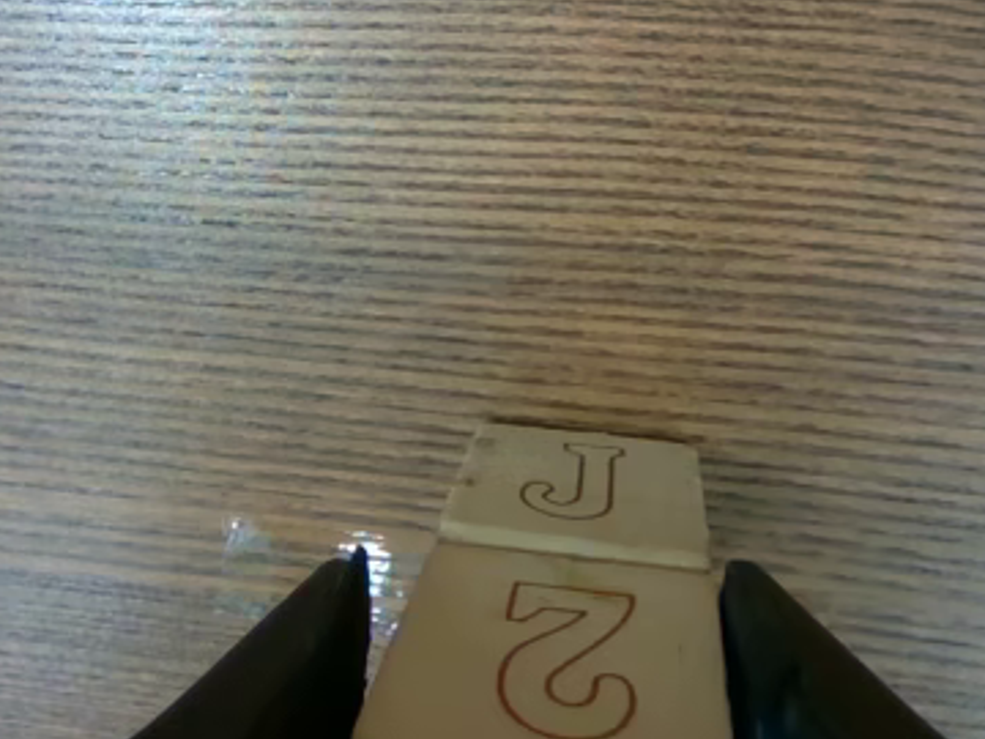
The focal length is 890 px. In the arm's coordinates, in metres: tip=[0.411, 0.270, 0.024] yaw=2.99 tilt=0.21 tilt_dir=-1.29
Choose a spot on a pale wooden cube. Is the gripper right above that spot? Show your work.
Pale wooden cube: pixel (554, 671)
Where the gripper would land: (539, 603)
Gap right in the picture ≈ 0.002 m
Gap up in the picture ≈ 0.004 m
Picture right, in the arm's axes = (cos(yaw), sin(yaw)) = (cos(2.99), sin(2.99)) = (-0.989, 0.151)
Picture up, in the arm's axes = (-sin(yaw), cos(yaw)) = (-0.151, -0.989)
Move = gap right · picture right + gap up · picture up = 0.002 · (-0.989, 0.151) + 0.004 · (-0.151, -0.989) = (-0.003, -0.004) m
Goal = tip + move = (0.411, 0.270) + (-0.003, -0.004) = (0.408, 0.266) m
Length of the move = √((-0.003)² + (-0.004)²) = 0.005 m
Lined up (within 0.02 m)? 0.005 < 0.02, so yes
